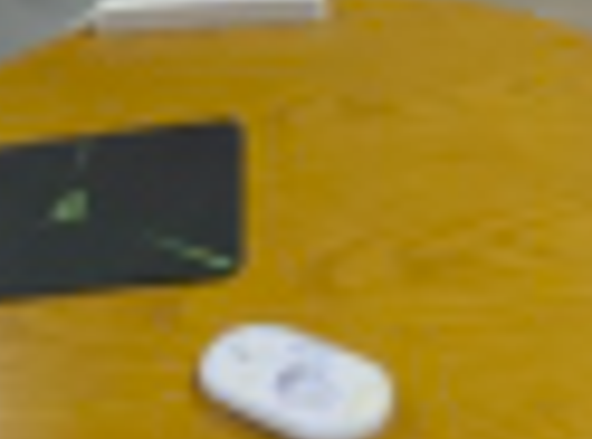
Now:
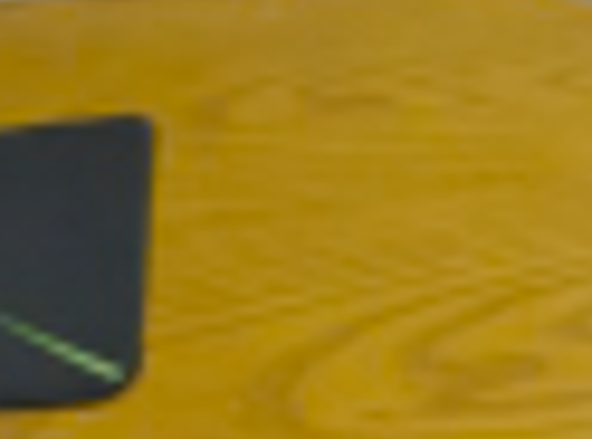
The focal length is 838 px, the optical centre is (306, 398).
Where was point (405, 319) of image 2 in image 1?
[398, 236]
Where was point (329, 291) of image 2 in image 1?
[353, 222]
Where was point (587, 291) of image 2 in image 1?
[513, 220]
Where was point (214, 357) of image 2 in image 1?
[285, 257]
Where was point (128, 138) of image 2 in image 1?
[226, 133]
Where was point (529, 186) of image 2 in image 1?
[486, 159]
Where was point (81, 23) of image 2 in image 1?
[183, 54]
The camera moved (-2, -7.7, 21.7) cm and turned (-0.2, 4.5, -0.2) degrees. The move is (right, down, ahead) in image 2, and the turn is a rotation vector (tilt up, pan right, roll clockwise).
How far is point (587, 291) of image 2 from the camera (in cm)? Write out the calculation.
In image 1: (513, 220)
Lens distortion: too large to triangulate
Estimated depth ≈ 33.4 cm
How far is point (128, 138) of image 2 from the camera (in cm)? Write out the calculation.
In image 1: (226, 133)
Lens distortion: too large to triangulate
Estimated depth ≈ 40.3 cm
